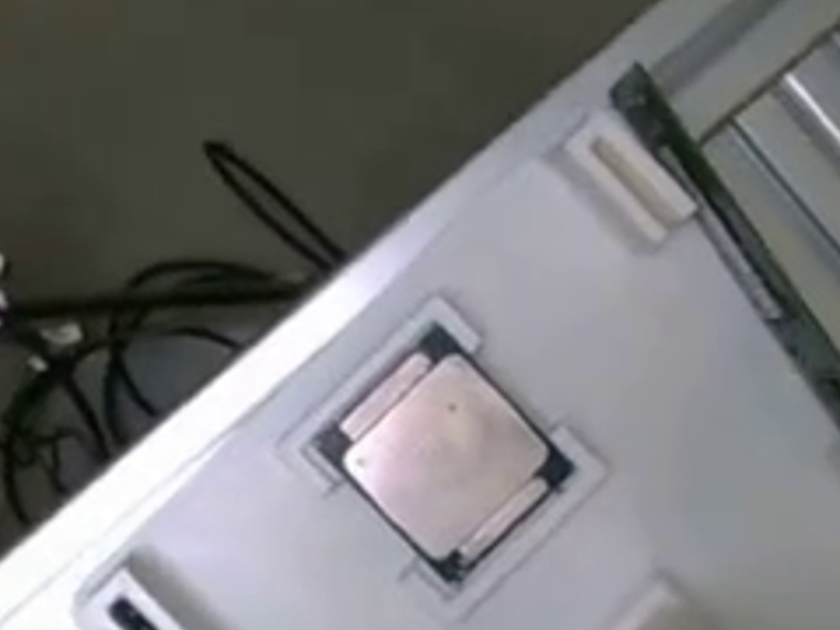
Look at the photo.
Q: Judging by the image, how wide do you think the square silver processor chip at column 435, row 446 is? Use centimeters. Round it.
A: 5 centimeters
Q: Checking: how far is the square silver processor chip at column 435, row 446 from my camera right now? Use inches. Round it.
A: 14 inches
